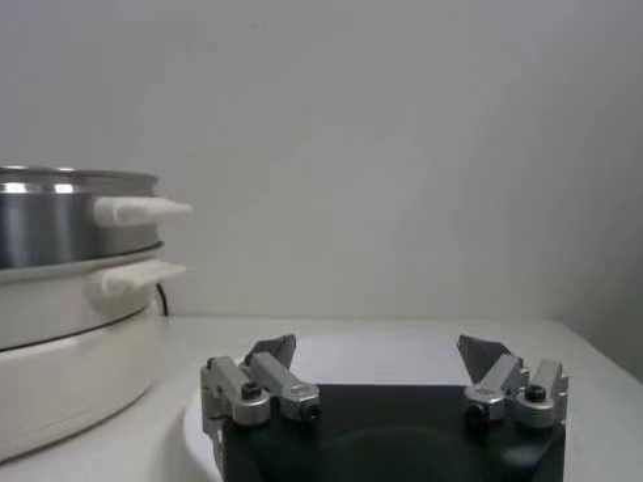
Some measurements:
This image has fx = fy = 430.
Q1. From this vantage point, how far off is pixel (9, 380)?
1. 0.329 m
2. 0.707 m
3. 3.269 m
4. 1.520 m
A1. 1. 0.329 m

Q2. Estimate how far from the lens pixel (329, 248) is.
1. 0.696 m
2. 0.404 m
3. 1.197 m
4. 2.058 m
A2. 1. 0.696 m

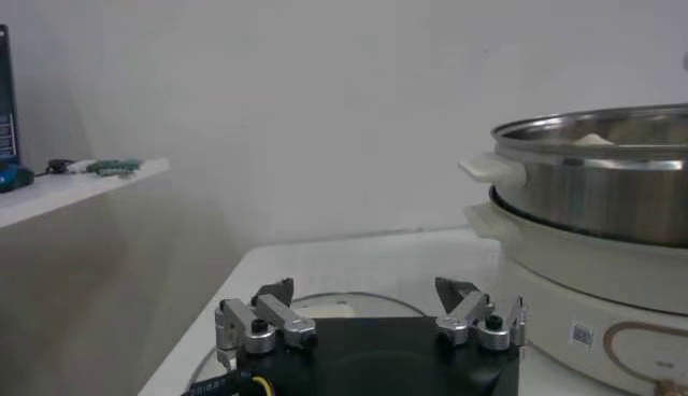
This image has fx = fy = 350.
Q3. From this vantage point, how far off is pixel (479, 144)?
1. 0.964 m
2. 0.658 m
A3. 2. 0.658 m

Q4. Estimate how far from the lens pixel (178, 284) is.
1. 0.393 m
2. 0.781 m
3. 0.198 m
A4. 2. 0.781 m

